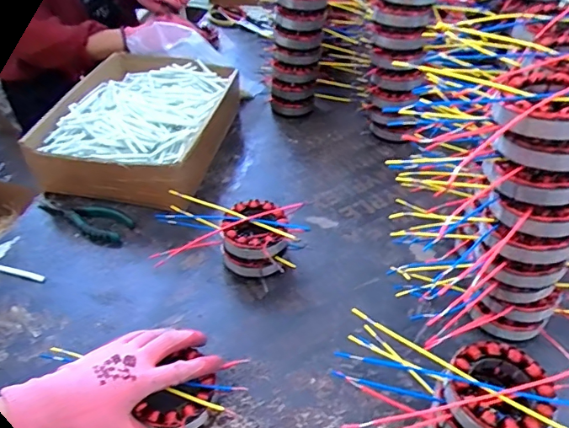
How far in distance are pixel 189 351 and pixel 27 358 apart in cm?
18.8

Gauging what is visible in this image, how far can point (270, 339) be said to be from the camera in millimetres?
540

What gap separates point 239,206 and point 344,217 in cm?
17.7

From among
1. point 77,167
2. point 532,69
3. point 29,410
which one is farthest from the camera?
point 77,167

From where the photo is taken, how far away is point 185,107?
762 millimetres

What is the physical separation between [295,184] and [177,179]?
193 millimetres

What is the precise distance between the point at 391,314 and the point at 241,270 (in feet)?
0.64

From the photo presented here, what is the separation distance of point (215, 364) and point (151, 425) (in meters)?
0.08

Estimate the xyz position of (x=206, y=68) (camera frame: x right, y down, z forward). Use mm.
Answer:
(-143, -266, 864)

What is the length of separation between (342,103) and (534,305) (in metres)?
0.52

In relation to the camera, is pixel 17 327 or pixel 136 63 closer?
pixel 17 327

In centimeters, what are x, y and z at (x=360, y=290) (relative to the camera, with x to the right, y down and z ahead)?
(9.7, 9.7, 59.8)

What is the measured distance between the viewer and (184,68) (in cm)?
86.4

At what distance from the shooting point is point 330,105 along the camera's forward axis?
917mm

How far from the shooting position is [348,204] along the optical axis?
72.0 cm

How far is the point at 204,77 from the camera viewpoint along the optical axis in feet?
2.79

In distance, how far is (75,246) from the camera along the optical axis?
0.65 m

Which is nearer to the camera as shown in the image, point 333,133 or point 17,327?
point 17,327

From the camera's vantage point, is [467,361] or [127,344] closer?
[467,361]

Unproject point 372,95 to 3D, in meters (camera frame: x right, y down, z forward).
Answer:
(0.151, -0.204, 0.811)

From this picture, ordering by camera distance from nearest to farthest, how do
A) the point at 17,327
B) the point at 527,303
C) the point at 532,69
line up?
the point at 532,69 < the point at 527,303 < the point at 17,327

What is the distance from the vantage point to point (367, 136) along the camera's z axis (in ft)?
2.81

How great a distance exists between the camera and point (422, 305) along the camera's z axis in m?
0.57
